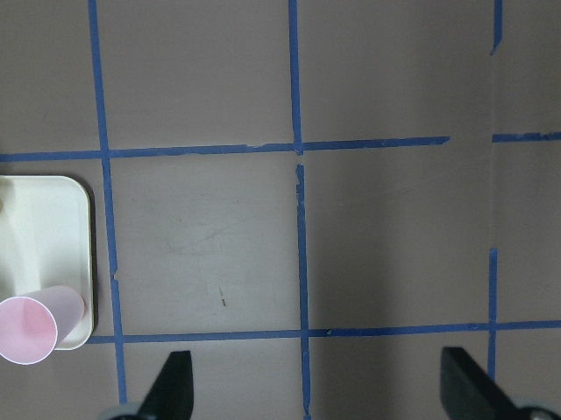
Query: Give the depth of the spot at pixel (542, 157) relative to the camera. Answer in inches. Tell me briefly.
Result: 19.7 inches from the camera.
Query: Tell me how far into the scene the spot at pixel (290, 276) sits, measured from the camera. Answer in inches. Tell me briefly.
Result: It's about 20.4 inches away.
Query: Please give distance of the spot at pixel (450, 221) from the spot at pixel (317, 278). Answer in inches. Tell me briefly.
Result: About 7.1 inches apart.
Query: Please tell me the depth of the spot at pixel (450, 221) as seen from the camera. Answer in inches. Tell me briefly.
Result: Its depth is about 20.1 inches.
